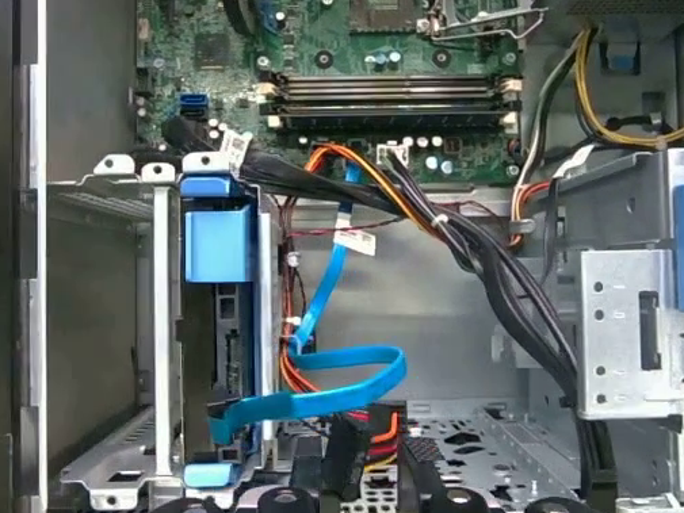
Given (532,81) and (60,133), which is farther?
(532,81)

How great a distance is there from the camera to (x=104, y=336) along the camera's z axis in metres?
0.289

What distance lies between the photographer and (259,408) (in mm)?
158

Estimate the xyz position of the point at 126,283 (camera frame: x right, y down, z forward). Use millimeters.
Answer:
(-133, 17, 329)

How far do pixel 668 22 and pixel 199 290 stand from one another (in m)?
0.323

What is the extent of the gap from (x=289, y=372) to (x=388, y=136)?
0.520ft

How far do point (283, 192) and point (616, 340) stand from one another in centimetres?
16.8

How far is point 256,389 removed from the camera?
208mm

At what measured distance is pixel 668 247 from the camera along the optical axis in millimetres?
198

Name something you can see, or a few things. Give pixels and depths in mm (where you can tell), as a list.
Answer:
- blue data cable (329,401)
- disk (221,249): 196 mm

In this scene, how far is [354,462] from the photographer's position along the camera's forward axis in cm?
16.4

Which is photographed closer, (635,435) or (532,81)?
(635,435)

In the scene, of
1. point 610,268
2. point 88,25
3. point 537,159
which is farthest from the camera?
point 537,159

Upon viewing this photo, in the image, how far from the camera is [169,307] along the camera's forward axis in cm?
20.1

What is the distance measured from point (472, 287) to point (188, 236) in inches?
8.58

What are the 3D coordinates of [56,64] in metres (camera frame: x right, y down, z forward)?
(-0.121, -0.082, 0.223)

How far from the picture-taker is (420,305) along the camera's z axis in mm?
357

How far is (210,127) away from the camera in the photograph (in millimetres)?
334
